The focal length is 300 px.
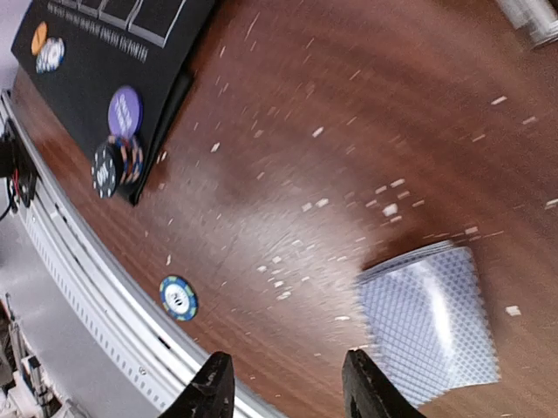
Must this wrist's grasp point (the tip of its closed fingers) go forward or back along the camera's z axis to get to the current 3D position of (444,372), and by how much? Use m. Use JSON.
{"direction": "forward", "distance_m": 0.034}

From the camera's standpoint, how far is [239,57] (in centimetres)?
18.2

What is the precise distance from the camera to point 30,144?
0.33m

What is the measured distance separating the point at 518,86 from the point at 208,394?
0.655 feet

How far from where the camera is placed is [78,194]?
27.5 centimetres

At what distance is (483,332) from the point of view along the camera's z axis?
0.383 ft

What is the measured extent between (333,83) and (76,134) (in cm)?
27.0

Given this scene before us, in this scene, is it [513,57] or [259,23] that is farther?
[259,23]

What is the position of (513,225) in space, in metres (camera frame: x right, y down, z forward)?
(0.131, 0.011, 0.131)

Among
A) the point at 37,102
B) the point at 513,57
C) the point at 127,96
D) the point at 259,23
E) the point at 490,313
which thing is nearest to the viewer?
the point at 513,57

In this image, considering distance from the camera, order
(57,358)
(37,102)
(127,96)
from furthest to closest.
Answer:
(57,358) > (37,102) > (127,96)

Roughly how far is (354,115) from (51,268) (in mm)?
434

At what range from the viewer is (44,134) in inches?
11.92

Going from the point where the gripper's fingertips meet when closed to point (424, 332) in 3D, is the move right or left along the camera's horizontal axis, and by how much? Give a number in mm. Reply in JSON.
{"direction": "right", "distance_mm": 71}

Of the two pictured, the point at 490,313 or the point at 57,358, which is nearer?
the point at 490,313

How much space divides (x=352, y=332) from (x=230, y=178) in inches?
5.11

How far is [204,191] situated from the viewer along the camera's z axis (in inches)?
8.08

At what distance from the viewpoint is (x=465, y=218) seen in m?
0.14

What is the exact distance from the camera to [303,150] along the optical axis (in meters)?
0.17

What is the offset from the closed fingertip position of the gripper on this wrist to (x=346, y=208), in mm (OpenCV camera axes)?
(36, -54, 77)

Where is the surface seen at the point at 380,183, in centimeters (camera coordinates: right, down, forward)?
(5.5, -1.3, 15.9)

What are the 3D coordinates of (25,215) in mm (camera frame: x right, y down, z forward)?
(-415, 13, 353)

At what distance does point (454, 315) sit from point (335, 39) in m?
0.17

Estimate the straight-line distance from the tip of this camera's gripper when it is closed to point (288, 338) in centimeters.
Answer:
11.0

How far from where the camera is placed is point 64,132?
278mm

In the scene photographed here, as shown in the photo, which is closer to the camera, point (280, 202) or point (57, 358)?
point (280, 202)

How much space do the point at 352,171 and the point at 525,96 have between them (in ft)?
0.38
